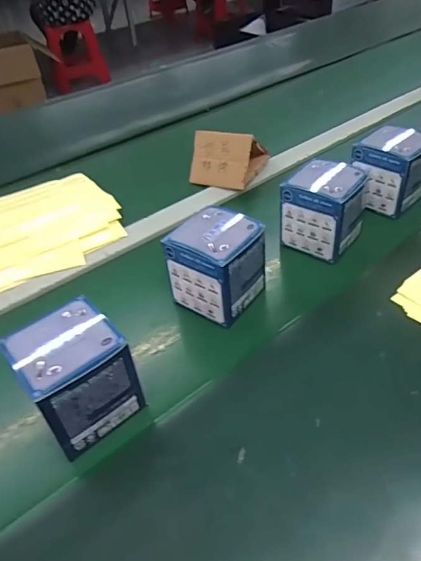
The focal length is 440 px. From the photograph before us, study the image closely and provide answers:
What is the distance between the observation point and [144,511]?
13.62 inches

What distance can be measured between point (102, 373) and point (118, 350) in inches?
0.87

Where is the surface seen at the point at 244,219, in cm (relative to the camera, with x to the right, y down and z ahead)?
(3.7, -6.7, 47.7)

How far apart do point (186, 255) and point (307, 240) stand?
17.8 cm

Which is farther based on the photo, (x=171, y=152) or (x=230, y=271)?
(x=171, y=152)

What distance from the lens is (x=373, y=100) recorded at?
1806 millimetres

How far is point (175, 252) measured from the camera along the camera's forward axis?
18.11 inches

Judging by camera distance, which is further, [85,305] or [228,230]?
[228,230]

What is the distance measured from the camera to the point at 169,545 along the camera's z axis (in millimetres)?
325

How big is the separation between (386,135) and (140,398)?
47.8cm

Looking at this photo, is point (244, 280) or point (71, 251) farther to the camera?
point (71, 251)

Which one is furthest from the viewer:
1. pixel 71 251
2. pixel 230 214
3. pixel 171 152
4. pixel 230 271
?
pixel 171 152

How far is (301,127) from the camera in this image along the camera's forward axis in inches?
77.67

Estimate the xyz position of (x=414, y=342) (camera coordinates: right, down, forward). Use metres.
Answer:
(0.208, 0.063, 0.446)

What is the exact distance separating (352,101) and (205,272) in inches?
67.14

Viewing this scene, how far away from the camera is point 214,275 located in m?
0.439

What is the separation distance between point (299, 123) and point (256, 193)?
1.417 m

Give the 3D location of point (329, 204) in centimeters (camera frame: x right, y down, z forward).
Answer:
(13.7, -8.7, 50.0)

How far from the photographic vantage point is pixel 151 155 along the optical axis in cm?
105.3

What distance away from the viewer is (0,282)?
0.559 metres

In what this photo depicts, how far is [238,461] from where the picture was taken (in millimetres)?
368

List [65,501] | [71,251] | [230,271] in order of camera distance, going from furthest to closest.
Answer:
[71,251], [230,271], [65,501]

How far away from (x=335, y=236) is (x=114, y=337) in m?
0.295
